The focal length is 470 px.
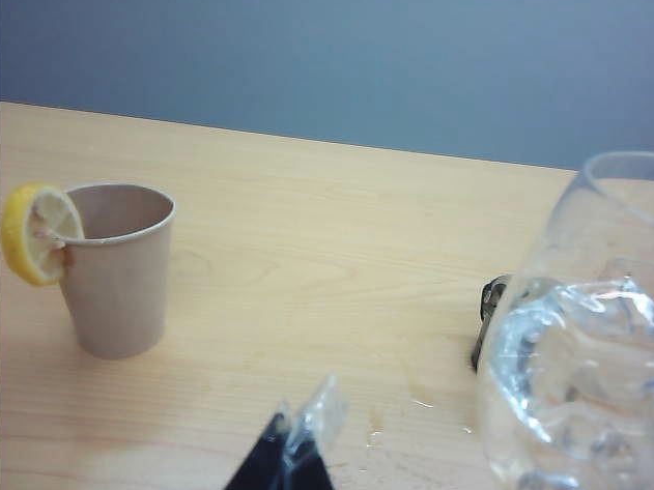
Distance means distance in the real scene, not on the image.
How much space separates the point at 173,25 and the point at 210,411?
575 mm

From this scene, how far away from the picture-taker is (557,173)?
73.4 cm

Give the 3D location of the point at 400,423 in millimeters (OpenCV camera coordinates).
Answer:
(44, 107, 283)

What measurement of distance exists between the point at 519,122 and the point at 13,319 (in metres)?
0.681

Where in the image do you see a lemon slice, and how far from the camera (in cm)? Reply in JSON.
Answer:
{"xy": [27, 237], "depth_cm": 22.8}

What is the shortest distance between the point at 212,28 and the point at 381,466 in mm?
614

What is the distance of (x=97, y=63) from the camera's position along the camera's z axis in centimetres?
69.1

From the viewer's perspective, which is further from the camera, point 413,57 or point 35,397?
point 413,57

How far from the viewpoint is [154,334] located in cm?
31.3

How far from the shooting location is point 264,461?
82 millimetres

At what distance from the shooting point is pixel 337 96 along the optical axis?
703mm

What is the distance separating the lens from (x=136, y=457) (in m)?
0.246

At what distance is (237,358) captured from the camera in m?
0.314

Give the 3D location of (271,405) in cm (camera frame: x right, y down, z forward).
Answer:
(-3.4, 9.7, 28.4)

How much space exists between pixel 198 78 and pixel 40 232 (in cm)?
51.8

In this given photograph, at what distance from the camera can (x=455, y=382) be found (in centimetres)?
31.8

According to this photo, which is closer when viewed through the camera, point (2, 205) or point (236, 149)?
point (2, 205)

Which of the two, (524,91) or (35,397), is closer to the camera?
(35,397)
